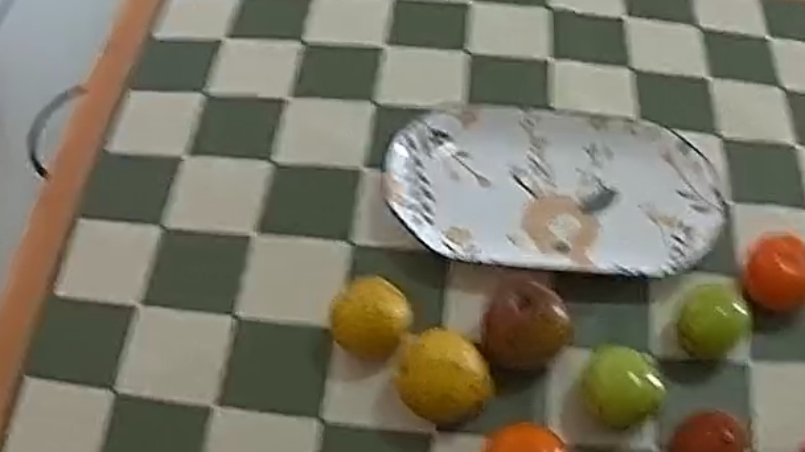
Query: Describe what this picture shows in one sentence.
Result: A patterned white tray and several yellow, green, orange and reddish-brown fruits sit on a green and cream checkered surface.
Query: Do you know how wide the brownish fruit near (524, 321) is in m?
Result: around 0.063 m
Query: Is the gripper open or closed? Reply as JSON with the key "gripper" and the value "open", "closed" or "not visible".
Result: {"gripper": "not visible"}
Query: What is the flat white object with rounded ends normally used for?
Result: It is normally used for serving or holding food.
